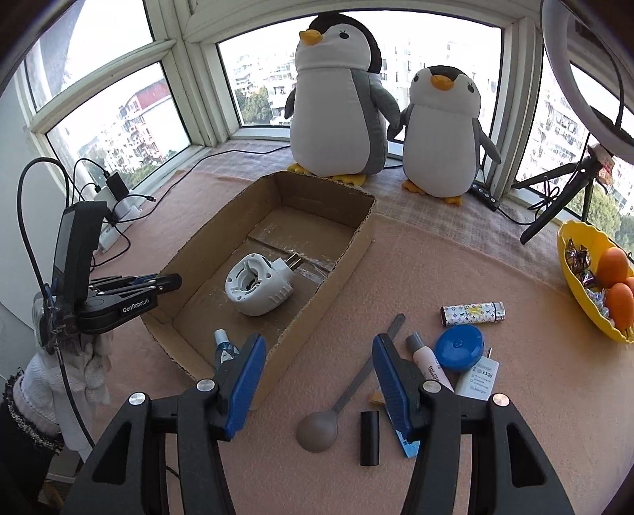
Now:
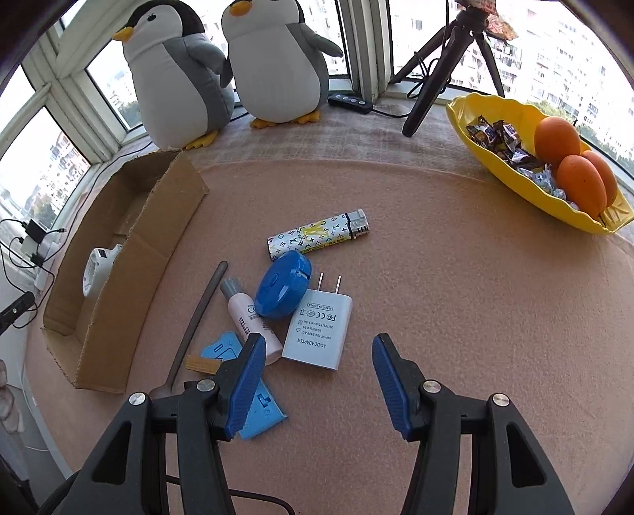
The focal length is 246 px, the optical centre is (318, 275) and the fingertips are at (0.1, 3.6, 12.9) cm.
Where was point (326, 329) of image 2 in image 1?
[486, 382]
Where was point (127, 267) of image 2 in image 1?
[321, 298]
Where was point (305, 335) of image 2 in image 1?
[475, 384]
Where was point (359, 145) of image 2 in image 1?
[493, 242]
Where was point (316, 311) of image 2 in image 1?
[482, 370]
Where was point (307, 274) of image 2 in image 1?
[483, 345]
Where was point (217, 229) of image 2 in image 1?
[390, 282]
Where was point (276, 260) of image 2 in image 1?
[451, 327]
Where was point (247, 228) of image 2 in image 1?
[418, 291]
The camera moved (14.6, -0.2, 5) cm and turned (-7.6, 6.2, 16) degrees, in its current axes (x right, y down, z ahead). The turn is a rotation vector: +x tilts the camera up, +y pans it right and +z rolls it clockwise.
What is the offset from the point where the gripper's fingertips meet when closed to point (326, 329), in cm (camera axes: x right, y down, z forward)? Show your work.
In image 1: (486, 382)
Lens distortion: too large to triangulate
Depth by eye ≈ 14.3 cm
Right of the camera = (x - centre x) * depth / focal length = (326 - 318) * 14.3 / 246 = 0.5 cm
Down from the camera = (y - centre y) * depth / focal length = (329 - 275) * 14.3 / 246 = 3.1 cm
From the fingertips = (right, down, depth) - fingertips = (0.5, 3.1, 14.3) - (0.1, 3.6, 12.9) = (0.4, -0.5, 1.4) cm
Would the fingertips close on that exact spot? maybe
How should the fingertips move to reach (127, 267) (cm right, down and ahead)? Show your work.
In image 1: (321, 298)
Lens distortion: too large to triangulate
Depth by eye ≈ 16.5 cm
Right of the camera ≈ -16.5 cm
Down from the camera ≈ -0.7 cm
From the fingertips = (right, down, depth) - fingertips = (-16.5, -0.7, 16.5) - (0.1, 3.6, 12.9) = (-16.6, -4.3, 3.6) cm
Would the fingertips close on that exact spot? no
